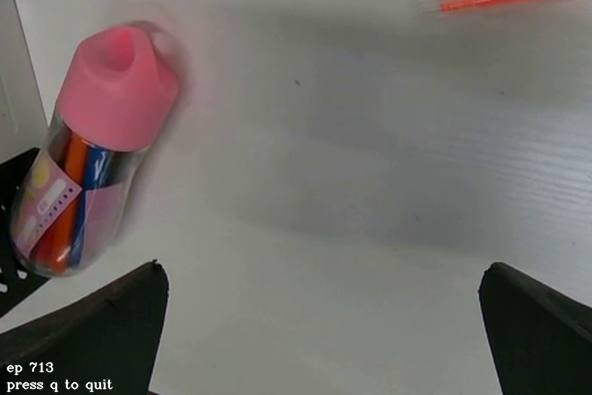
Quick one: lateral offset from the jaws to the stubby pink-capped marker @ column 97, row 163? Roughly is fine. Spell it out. left: ten centimetres
